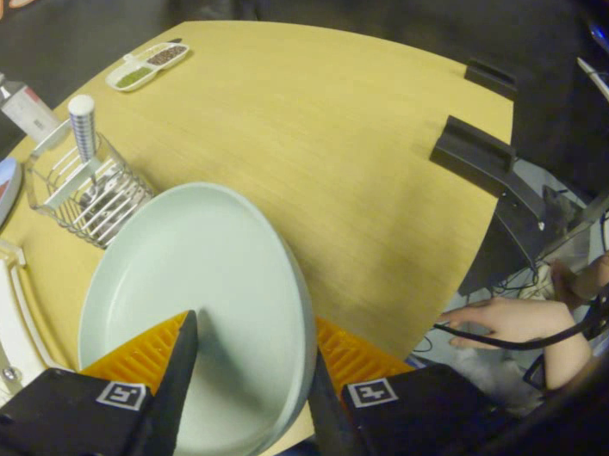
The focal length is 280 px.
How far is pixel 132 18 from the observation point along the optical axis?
0.45 meters

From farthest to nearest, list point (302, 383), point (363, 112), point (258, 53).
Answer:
1. point (258, 53)
2. point (363, 112)
3. point (302, 383)

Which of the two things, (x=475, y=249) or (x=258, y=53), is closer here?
(x=475, y=249)

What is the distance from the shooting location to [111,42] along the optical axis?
466mm

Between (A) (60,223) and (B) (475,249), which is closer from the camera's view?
(A) (60,223)

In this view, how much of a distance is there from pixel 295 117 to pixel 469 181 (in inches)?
7.42

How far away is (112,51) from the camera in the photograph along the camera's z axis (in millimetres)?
489

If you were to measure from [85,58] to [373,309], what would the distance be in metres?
0.89

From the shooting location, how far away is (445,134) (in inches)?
8.64

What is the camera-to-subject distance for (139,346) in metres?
0.10

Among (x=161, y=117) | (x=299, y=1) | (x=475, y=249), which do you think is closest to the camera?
(x=475, y=249)

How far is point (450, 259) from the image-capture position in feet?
0.62

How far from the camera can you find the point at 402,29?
55.7 centimetres

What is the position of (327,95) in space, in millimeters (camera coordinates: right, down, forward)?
(33, -170, 286)

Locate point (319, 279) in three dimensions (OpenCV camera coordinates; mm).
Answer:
(11, 42, 198)

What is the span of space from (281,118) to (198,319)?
23.7 centimetres

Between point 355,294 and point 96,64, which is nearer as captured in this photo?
point 355,294

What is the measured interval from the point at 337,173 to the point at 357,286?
109mm

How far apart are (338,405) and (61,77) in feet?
2.98

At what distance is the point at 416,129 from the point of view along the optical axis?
9.73 inches

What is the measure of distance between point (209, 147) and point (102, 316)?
214 millimetres

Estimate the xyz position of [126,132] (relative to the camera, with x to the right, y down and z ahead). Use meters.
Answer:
(-0.234, -0.146, 0.302)

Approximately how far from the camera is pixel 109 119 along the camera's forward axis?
0.33 metres
